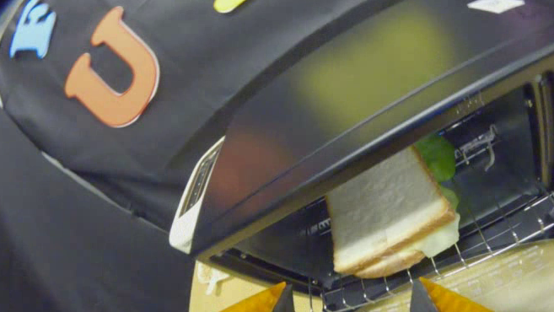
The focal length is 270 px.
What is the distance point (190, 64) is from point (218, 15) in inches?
5.35

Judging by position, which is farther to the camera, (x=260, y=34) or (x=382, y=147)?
(x=260, y=34)

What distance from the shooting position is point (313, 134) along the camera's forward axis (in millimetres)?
161

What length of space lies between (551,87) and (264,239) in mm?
235

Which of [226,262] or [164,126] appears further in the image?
[164,126]

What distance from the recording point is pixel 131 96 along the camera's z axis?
0.601 metres

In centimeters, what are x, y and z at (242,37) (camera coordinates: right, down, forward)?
(-8.9, -28.1, 51.7)

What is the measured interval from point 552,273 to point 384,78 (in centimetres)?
21.8

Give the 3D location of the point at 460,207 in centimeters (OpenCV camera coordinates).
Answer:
(15.6, 4.9, 19.1)

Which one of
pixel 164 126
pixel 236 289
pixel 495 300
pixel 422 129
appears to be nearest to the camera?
pixel 422 129

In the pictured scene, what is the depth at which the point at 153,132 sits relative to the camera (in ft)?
2.129

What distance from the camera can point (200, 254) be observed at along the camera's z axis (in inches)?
7.25

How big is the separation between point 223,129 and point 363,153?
1.786ft

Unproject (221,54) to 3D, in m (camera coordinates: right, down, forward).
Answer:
(-0.133, -0.247, 0.540)

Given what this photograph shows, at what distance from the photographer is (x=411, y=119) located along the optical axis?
0.343 ft

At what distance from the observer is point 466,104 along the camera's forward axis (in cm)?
9.2

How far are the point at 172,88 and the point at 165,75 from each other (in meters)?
0.042

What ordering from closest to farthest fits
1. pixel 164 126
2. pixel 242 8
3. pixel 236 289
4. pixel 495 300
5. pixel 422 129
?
pixel 422 129 → pixel 495 300 → pixel 236 289 → pixel 242 8 → pixel 164 126

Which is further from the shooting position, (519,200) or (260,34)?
(260,34)

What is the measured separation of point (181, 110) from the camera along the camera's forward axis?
61.4 cm

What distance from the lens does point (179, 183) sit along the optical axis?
2.392 ft

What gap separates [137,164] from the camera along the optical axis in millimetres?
703

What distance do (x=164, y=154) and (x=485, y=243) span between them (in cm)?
70.5
